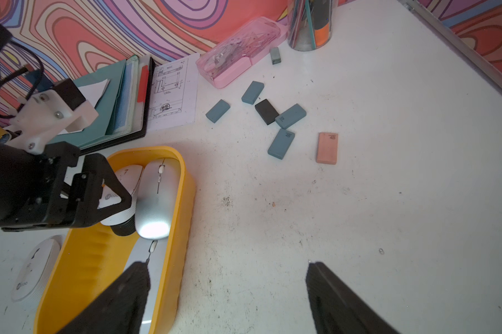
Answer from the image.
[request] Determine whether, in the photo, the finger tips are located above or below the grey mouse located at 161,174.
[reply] below
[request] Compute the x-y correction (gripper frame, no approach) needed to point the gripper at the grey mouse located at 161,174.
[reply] left: 10.3 centimetres, down: 4.2 centimetres
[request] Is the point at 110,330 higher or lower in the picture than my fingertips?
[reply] lower
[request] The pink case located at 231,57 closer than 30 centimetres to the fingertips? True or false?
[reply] false
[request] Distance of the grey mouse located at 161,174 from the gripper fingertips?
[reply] 20.5 centimetres
